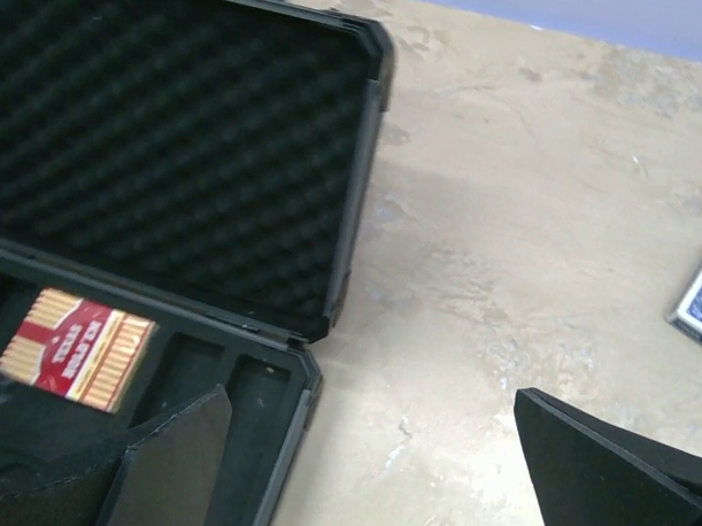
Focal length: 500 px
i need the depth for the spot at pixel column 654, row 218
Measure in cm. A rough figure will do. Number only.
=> 44
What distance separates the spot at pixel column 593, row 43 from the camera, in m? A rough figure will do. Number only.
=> 0.52
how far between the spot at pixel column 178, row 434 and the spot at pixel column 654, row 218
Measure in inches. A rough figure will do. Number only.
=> 18
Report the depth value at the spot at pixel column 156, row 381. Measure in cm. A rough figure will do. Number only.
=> 36
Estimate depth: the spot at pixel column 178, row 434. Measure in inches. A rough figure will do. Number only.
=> 4
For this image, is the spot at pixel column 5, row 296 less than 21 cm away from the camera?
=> No.
